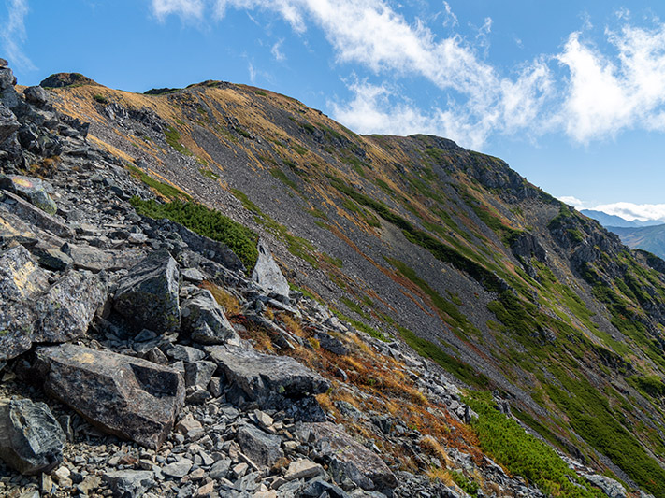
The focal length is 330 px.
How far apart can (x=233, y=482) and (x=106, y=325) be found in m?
6.37

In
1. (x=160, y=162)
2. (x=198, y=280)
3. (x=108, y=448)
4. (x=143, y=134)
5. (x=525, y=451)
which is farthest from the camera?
(x=143, y=134)

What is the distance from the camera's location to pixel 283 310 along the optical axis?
1916cm

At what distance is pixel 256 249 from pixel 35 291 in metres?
19.5

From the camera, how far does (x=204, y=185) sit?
53644 millimetres

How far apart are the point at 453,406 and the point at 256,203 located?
173 ft

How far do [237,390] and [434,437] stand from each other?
32.4 feet

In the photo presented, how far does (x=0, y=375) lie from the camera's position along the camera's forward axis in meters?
7.33

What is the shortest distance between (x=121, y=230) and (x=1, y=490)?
14109 mm

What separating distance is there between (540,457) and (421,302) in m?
49.7

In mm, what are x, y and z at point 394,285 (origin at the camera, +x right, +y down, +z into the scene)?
(12509, 7430, 67457)

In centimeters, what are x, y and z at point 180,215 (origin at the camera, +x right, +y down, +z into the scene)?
(-1179, -260, 2532)

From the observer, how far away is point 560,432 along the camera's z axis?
183ft

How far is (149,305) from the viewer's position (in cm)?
1103

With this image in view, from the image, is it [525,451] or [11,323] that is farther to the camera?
[525,451]

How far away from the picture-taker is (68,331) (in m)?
8.67

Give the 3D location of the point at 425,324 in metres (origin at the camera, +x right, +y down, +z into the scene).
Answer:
(16.81, 13.81, 60.38)

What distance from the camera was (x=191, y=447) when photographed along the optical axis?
7.90m

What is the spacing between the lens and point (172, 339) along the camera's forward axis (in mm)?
10918

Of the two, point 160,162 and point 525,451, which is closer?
point 525,451

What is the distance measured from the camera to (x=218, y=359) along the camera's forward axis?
11.0 meters

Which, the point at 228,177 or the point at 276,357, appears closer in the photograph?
the point at 276,357

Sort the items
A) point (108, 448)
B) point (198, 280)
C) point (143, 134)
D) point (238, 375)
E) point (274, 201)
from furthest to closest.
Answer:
point (274, 201)
point (143, 134)
point (198, 280)
point (238, 375)
point (108, 448)
